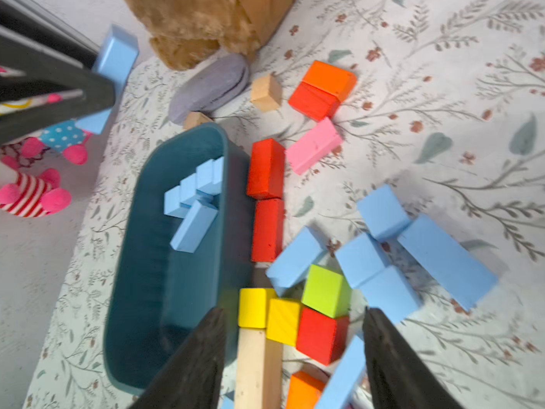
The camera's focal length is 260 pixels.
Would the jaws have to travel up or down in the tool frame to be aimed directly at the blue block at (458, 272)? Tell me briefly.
You'd move down.
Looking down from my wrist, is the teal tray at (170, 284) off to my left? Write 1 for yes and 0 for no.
1
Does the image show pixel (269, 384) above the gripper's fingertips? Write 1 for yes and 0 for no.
0.
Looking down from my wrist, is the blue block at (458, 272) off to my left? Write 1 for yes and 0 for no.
0
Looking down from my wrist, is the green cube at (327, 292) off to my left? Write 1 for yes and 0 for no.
0
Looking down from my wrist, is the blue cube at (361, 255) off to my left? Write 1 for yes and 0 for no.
0
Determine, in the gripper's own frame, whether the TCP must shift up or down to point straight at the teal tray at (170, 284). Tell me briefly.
The gripper should go down.
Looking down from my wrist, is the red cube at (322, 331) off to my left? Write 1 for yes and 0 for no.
0
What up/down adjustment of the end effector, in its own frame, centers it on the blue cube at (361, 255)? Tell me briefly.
Move the gripper 2.1 inches down.
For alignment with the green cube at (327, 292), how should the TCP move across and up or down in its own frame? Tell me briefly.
You'd move 1.0 inches right and 3.2 inches down.
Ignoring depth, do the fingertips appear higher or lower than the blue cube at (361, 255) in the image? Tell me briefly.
The fingertips are lower in the image.
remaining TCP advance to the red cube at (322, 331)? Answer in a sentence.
The forward distance from the fingertips along the gripper's pointing direction to the red cube at (322, 331) is 2.6 inches.
